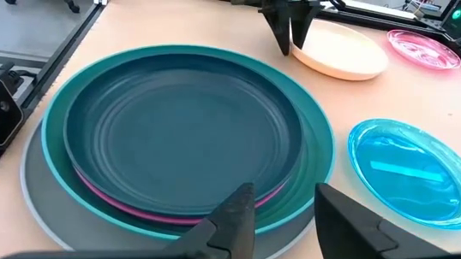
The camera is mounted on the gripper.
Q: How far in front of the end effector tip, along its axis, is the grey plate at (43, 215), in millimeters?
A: Around 68 mm
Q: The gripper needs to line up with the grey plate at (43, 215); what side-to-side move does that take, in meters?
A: 0.158 m left
